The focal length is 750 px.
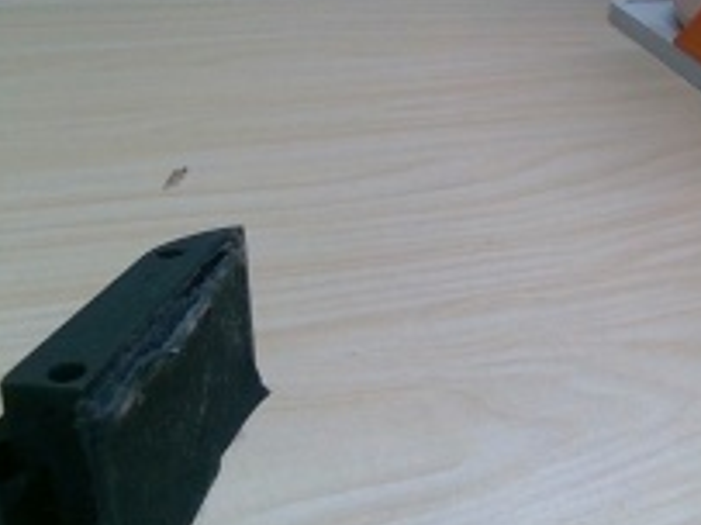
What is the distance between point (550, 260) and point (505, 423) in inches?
2.98

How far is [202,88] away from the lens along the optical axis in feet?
1.185

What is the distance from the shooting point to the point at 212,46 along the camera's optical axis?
39.9 cm

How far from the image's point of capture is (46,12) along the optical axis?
0.436m

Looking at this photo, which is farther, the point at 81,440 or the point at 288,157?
the point at 288,157

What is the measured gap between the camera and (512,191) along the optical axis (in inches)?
11.35

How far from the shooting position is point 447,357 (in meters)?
0.218

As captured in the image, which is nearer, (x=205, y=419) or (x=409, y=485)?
(x=205, y=419)

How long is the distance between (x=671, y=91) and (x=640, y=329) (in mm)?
192

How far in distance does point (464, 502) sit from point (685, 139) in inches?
8.73

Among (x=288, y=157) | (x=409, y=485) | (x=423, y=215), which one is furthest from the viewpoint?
(x=288, y=157)

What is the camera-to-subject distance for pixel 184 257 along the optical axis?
9.4 centimetres

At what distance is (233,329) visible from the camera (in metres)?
0.096

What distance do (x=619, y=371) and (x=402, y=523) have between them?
0.080 m

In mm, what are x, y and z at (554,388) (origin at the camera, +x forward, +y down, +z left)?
(207, 36, -58)

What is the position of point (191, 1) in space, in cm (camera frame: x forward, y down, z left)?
(45.5, -15.3, 9.1)

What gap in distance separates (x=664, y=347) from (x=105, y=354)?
0.188m

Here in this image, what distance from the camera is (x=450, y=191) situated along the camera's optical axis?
289mm

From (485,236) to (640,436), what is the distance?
3.79 inches

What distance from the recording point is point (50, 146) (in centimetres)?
31.6

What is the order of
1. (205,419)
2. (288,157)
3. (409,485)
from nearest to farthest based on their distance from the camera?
(205,419) < (409,485) < (288,157)

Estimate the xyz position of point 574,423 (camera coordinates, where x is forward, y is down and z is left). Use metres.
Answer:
(0.197, 0.043, -0.061)

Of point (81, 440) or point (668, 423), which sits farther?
point (668, 423)
